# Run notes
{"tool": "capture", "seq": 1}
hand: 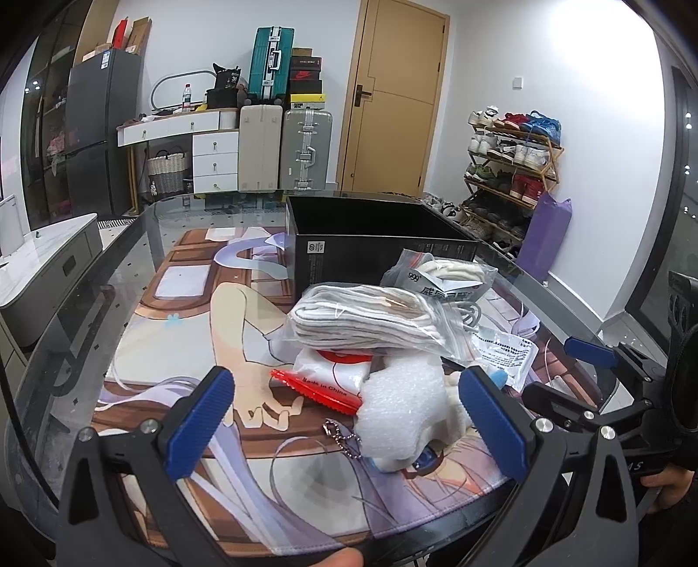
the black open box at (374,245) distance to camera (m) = 0.21
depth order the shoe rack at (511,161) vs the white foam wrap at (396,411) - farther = shoe rack
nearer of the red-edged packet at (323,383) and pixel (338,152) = red-edged packet at (323,383)
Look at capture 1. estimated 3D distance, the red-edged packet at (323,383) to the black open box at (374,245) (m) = 0.12
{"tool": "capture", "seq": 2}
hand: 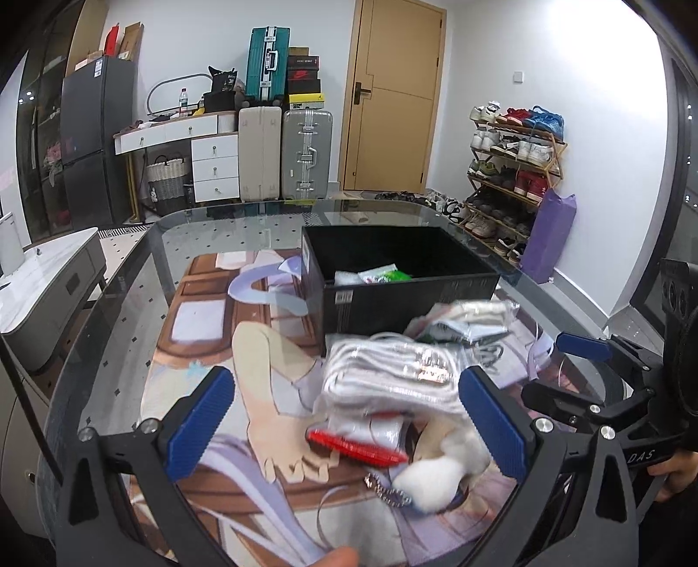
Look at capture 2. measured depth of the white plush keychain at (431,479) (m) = 0.12
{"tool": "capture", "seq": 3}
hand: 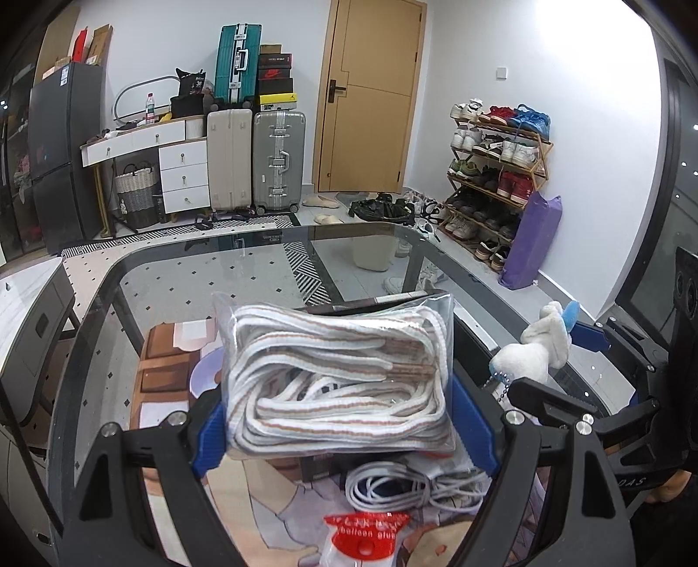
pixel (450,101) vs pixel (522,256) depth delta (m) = 0.50
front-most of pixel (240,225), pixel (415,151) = pixel (240,225)
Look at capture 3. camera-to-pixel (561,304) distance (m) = 1.23
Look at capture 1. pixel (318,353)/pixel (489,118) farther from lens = pixel (489,118)
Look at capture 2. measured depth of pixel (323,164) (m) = 1.77
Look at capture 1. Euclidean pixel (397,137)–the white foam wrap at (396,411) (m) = 2.69
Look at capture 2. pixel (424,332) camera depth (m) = 0.20
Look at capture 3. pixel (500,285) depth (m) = 1.36
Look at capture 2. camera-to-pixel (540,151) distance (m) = 1.06
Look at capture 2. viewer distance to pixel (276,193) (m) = 1.83
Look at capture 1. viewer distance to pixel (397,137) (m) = 2.27
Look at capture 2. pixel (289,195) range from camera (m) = 1.86
